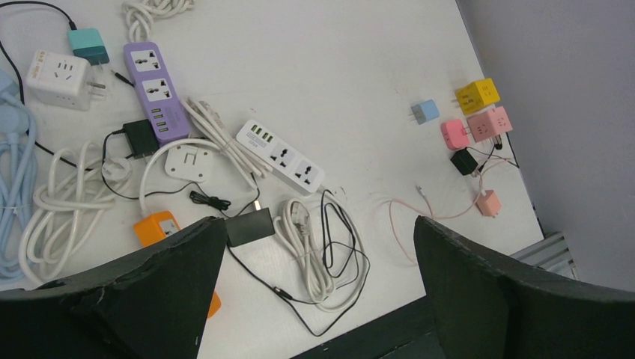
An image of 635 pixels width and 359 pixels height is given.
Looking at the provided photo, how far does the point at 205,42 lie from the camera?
0.563 metres

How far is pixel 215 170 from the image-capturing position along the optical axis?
20.20 inches

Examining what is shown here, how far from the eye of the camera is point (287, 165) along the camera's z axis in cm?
53.6

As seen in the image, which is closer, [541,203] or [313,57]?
[313,57]

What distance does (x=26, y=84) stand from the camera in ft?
1.326

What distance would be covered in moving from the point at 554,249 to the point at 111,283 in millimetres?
919

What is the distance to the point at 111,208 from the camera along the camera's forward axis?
17.39 inches

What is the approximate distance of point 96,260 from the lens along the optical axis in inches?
16.61

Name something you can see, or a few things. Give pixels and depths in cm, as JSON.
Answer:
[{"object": "black plug", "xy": [139, 137], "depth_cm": 45.5}, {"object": "white cube socket", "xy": [58, 75], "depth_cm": 41.6}, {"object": "teal plug", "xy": [88, 45], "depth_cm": 46.5}]

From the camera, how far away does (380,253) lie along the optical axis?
23.35 inches

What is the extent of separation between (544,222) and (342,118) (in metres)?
0.604

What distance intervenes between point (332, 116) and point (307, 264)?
27.8cm

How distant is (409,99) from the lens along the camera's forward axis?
0.705m

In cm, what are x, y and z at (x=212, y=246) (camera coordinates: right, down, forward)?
(-4.6, 2.8, 13.1)

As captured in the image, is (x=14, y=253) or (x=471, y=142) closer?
(x=14, y=253)

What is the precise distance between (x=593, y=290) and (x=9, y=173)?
557mm

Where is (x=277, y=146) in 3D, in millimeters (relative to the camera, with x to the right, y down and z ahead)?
(-81, -51, 537)

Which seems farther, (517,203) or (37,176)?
(517,203)
